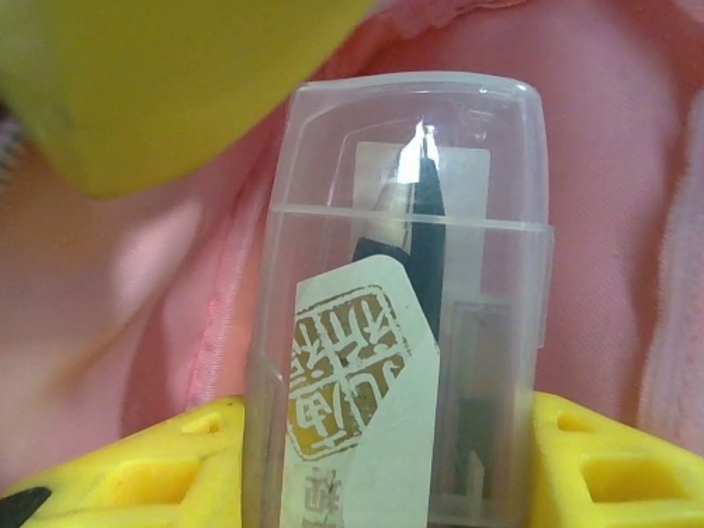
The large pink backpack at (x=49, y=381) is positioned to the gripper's left.
